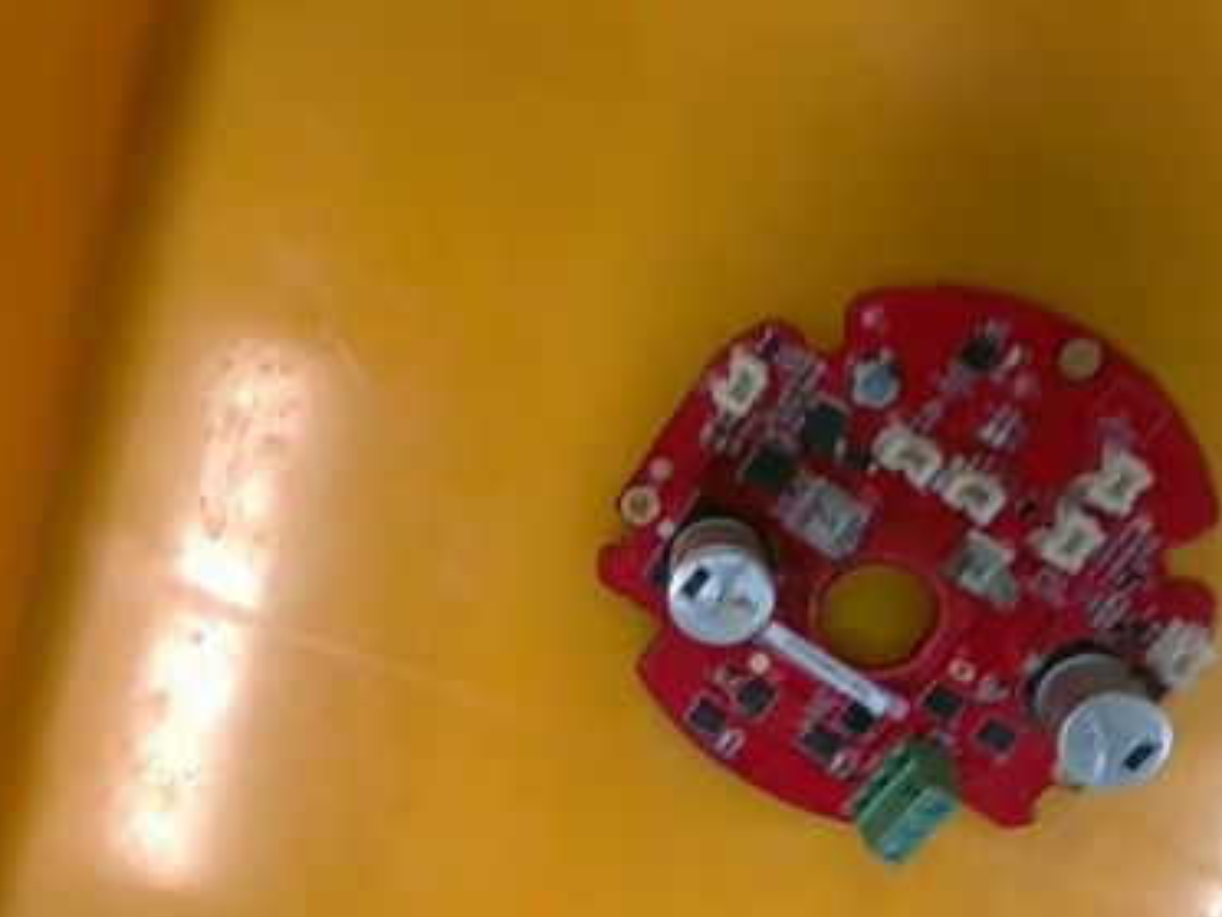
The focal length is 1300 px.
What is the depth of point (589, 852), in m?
0.229
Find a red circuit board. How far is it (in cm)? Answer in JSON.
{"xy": [1013, 412], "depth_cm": 19.5}
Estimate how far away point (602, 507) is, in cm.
21.7
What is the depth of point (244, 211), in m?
0.214
